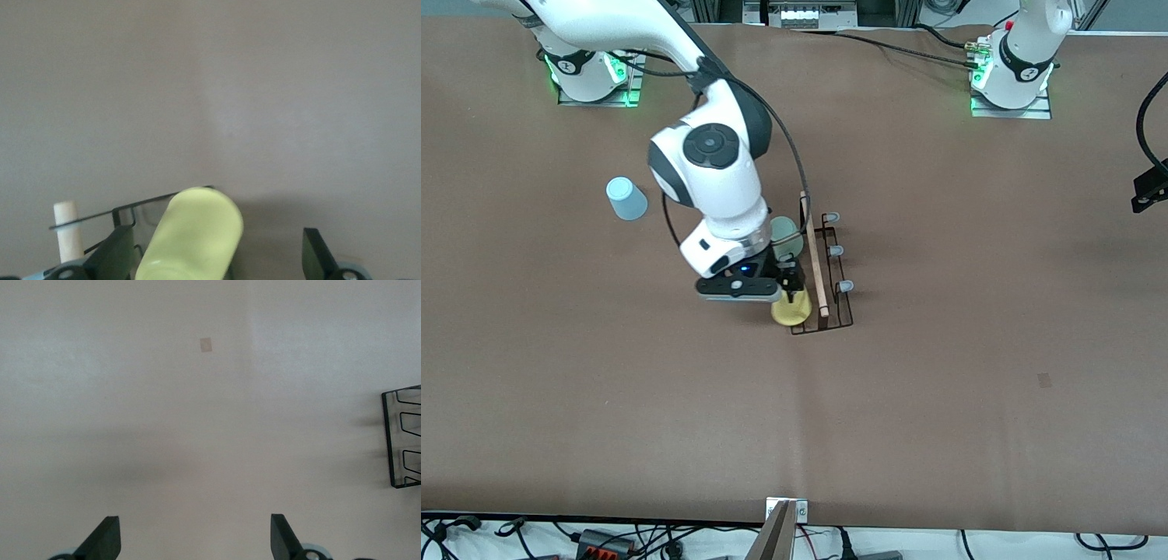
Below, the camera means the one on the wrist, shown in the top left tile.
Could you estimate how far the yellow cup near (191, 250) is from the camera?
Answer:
The yellow cup near (191, 250) sits about 171 mm away.
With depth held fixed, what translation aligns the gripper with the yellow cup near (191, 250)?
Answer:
Correction is 18 mm to the left and 14 mm down.
